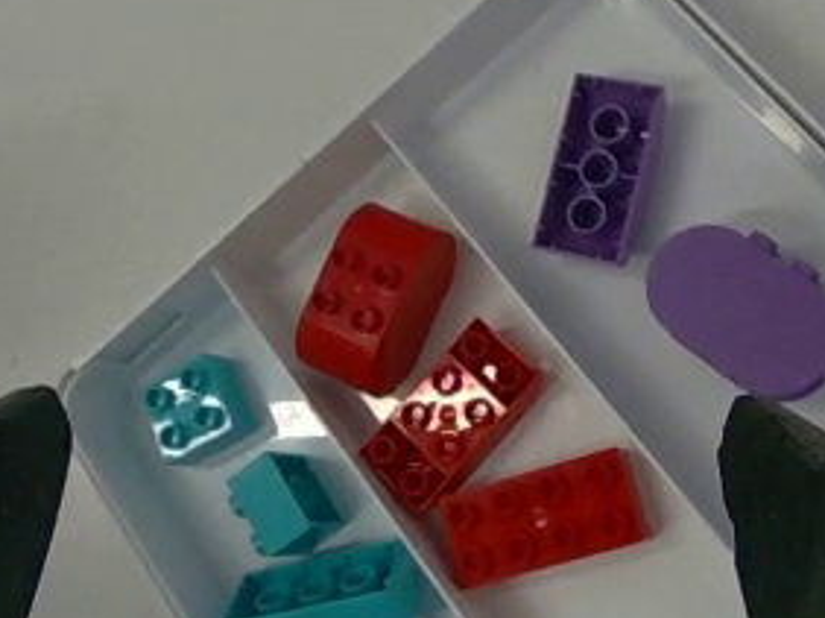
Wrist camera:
<question>From which side of the photo should a sideways-moving cover start so that the long teal brick at (323, 607) stays visible longer than the long red brick at (545, 514), left or right?</question>
<answer>right</answer>
<question>Which way should the gripper drift, right or left, to bump into the small teal brick at (285, 505)?</question>
<answer>left</answer>
<question>If the long red brick at (545, 514) is dragged toward the teal square brick at (188, 411), which side of the long red brick at (545, 514) trails, left or right?</question>
<answer>right</answer>
